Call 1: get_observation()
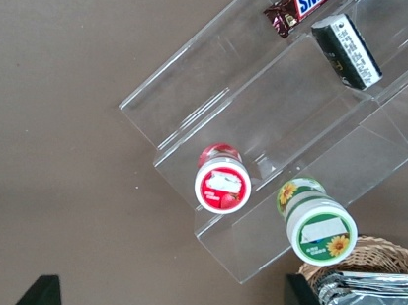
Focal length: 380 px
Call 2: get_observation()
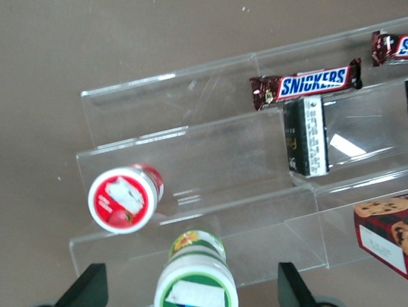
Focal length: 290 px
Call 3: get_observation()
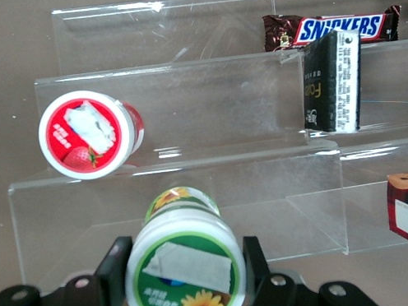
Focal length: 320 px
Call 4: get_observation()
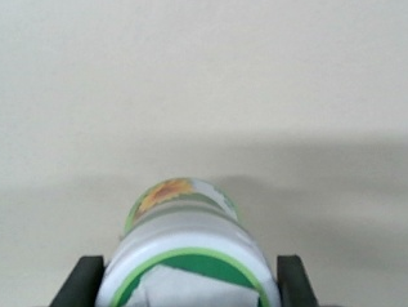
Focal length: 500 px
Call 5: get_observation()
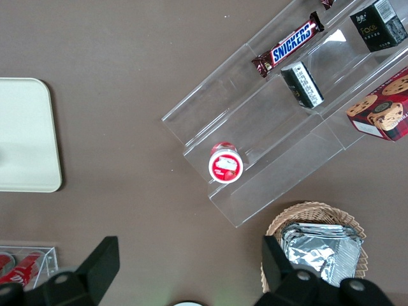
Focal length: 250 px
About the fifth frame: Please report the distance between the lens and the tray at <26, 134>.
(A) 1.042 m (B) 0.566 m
B
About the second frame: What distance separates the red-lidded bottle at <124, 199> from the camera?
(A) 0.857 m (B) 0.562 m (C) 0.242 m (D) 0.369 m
C
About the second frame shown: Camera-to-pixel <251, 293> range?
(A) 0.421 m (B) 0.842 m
A
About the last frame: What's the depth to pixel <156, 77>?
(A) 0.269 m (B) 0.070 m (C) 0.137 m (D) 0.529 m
D
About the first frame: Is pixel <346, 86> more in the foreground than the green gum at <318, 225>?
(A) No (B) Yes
A
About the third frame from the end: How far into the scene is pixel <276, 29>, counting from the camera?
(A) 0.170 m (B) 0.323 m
B
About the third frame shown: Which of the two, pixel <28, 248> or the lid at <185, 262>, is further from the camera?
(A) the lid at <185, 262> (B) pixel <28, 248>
B
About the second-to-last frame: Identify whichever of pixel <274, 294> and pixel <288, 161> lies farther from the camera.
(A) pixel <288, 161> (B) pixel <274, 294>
A
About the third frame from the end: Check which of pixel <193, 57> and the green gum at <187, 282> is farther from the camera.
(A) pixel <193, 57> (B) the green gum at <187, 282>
A
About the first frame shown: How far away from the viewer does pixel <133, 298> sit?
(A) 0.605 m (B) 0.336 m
A
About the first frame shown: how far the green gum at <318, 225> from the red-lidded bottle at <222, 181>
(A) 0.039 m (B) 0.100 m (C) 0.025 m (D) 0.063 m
B
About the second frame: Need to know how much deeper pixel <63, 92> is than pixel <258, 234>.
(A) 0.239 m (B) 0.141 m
B
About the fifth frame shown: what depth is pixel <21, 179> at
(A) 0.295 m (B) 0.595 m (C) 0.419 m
B
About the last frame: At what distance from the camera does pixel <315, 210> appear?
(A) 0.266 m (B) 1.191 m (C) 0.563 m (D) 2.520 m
C
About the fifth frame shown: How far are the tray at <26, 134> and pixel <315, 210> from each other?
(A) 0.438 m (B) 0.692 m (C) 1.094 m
B
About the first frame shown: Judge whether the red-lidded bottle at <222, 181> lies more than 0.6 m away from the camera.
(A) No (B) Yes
A
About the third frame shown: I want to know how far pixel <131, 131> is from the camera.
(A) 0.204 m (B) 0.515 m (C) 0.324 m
A
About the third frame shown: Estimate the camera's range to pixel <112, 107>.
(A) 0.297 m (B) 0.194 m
B
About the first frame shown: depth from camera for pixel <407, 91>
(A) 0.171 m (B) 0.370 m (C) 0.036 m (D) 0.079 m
B
